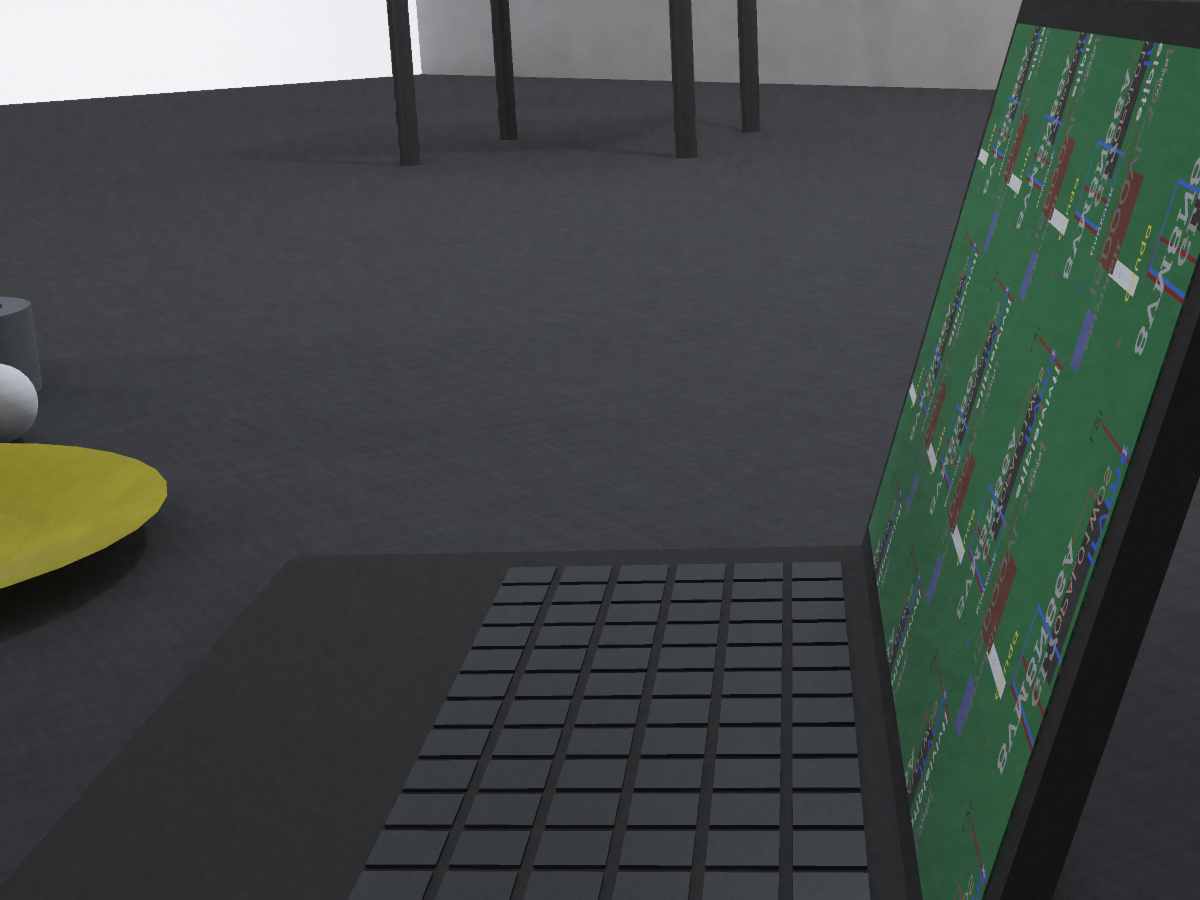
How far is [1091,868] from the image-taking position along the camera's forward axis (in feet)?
1.281

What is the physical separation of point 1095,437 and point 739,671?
20.3cm

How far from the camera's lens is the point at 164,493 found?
681 millimetres

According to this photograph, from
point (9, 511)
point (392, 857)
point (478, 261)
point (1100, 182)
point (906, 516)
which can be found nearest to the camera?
point (1100, 182)

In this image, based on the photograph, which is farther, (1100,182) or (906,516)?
(906,516)

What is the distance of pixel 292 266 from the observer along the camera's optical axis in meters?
1.411

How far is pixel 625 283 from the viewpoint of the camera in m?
1.234

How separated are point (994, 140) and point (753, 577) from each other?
157mm

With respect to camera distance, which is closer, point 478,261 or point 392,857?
point 392,857

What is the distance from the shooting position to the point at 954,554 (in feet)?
1.326

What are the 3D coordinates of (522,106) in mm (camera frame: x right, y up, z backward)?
(-157, 697, -3483)

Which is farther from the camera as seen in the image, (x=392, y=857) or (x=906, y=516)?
(x=906, y=516)

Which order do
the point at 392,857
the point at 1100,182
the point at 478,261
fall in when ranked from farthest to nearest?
the point at 478,261, the point at 392,857, the point at 1100,182

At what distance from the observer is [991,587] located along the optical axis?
35.2cm

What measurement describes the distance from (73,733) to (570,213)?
3.980 feet

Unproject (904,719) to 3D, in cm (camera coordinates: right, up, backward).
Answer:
(7.3, -6.5, -41.4)

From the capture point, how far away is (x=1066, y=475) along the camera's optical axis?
31.2 cm

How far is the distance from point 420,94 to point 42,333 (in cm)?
317.0

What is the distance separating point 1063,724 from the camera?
0.275m

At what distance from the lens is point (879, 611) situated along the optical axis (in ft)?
1.659

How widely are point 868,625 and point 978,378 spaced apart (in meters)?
0.107

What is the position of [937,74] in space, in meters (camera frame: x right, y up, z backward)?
(0.651, 0.725, -3.314)

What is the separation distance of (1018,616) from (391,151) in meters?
2.293
